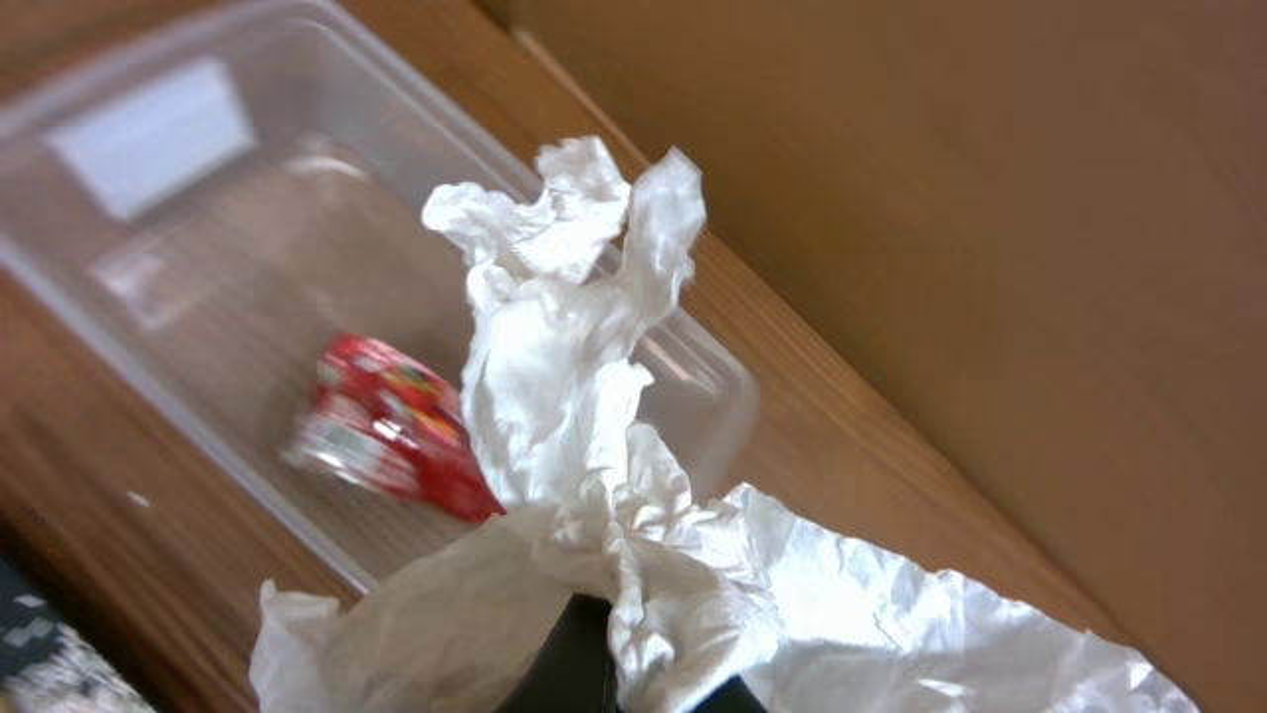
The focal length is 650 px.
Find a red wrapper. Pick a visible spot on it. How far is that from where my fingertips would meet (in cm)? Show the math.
Where the fingertips would meet: pixel (630, 586), depth ≈ 9.5 cm
Red wrapper: pixel (381, 434), depth ≈ 32.1 cm
Forward = object depth − fingertip depth = 32.1 − 9.5 = 22.6 cm
Right of the fingertips ≈ -12.7 cm
Down from the fingertips ≈ 0.4 cm
Straight-line distance = √(forward² + right² + down²) = √(22.6² + (-12.7)² + 0.4²) = 25.9 cm
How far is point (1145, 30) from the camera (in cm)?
23.3
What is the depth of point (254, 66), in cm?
33.9
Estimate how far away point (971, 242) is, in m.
0.332
